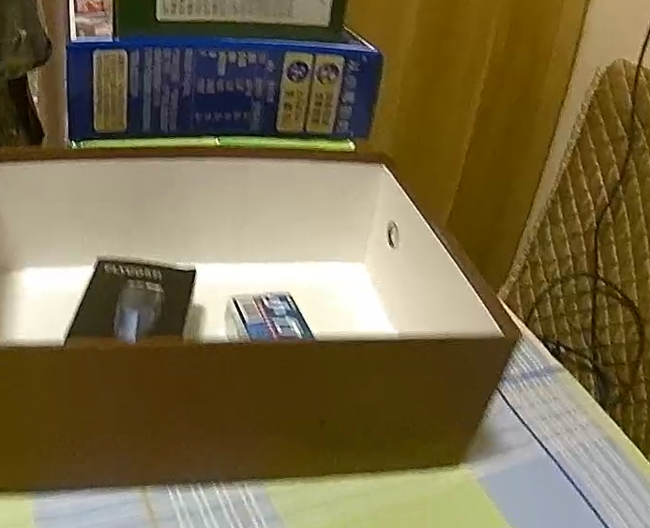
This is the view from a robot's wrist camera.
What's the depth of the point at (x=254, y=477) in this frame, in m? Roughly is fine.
0.42 metres
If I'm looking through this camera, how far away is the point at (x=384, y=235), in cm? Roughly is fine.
61 centimetres
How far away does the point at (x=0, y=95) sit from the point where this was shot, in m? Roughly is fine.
0.52 metres
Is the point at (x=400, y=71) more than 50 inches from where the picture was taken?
no
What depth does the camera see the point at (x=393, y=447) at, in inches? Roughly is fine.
17 inches
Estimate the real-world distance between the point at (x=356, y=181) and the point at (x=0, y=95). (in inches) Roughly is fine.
12 inches
